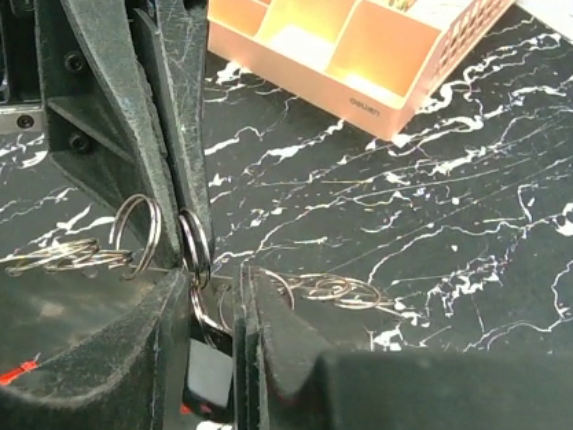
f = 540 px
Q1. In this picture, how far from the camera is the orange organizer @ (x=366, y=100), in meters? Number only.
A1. 0.49

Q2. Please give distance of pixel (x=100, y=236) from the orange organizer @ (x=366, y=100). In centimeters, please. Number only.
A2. 26

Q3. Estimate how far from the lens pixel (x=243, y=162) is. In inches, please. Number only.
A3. 19

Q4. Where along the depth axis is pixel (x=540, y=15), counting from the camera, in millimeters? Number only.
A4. 643

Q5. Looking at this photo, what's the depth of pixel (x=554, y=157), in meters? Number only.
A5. 0.51

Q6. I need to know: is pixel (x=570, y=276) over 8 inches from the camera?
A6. yes

